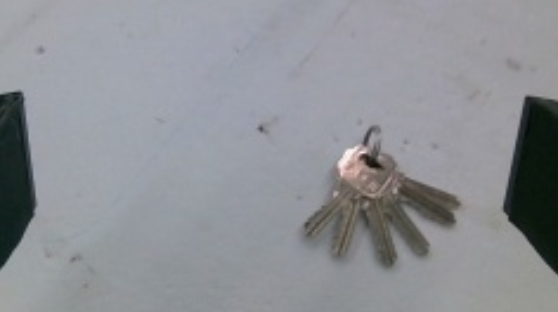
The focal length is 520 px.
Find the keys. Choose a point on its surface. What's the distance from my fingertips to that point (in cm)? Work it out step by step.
Where the fingertips would meet: pixel (261, 121), depth ≈ 11.4 cm
Keys: pixel (379, 202), depth ≈ 24.9 cm
Forward = object depth − fingertip depth = 24.9 − 11.4 = 13.5 cm
Right of the fingertips ≈ 6.9 cm
Down from the fingertips ≈ 4.8 cm
Distance = √(forward² + right² + down²) = √(13.5² + 6.9² + 4.8²) = 15.9 cm
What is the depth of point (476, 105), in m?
0.28
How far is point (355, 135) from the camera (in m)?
0.28
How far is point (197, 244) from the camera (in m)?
0.25
